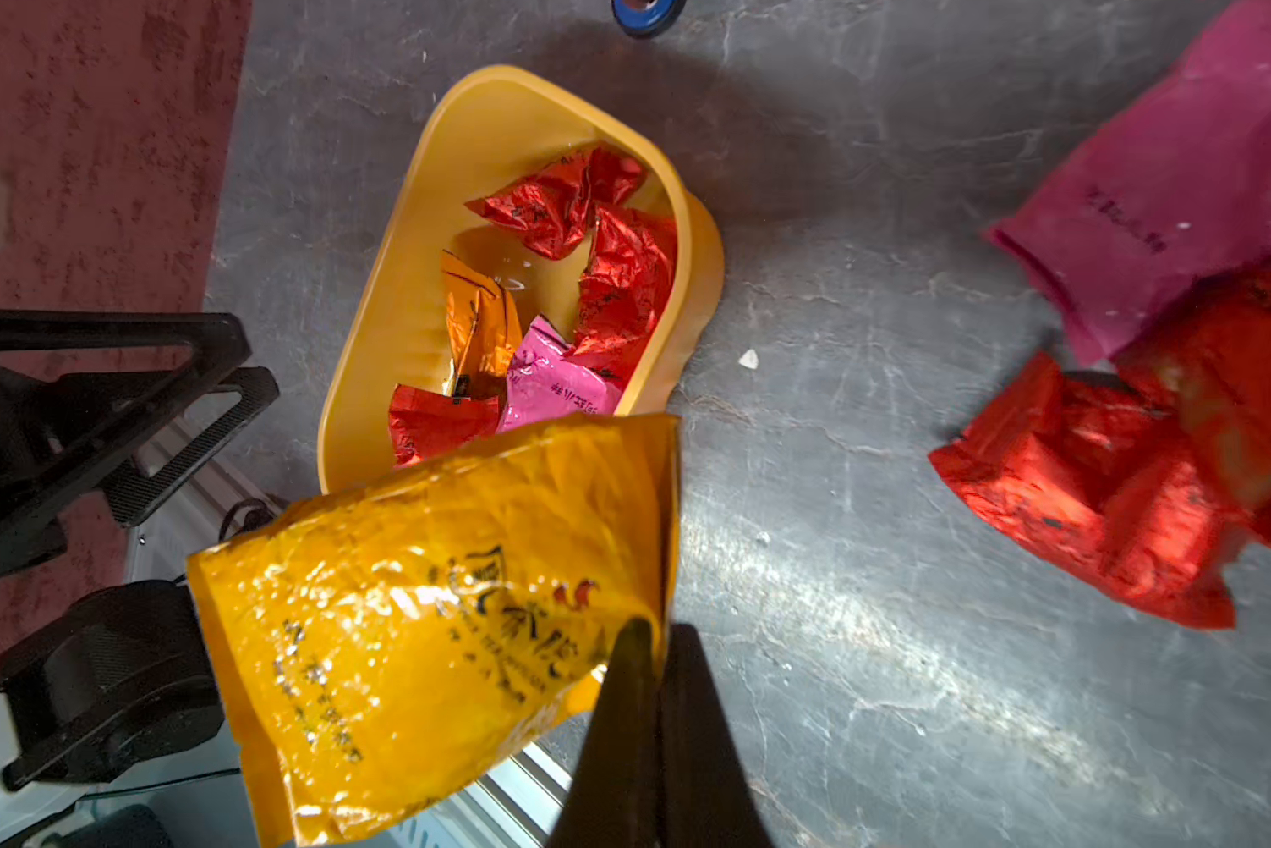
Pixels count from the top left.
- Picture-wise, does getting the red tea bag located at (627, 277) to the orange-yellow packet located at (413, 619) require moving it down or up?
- down
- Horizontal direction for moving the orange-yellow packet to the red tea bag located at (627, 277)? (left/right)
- right
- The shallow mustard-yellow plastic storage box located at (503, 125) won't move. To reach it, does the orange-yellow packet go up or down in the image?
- up
